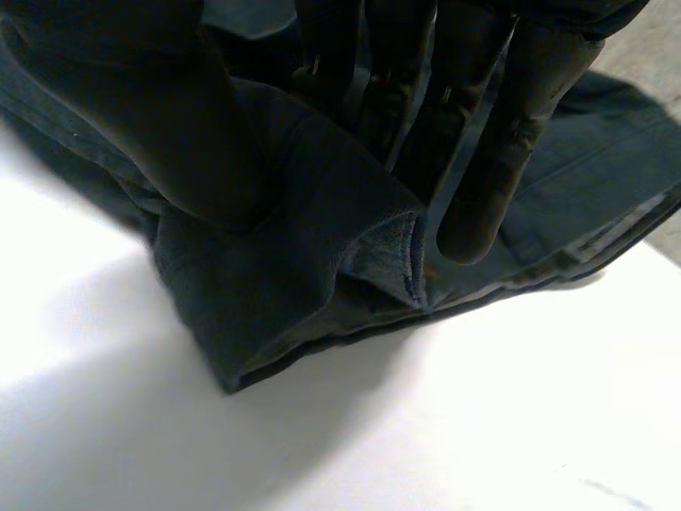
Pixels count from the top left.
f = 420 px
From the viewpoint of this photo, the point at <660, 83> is 52 centimetres away.
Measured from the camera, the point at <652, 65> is 52 centimetres away.
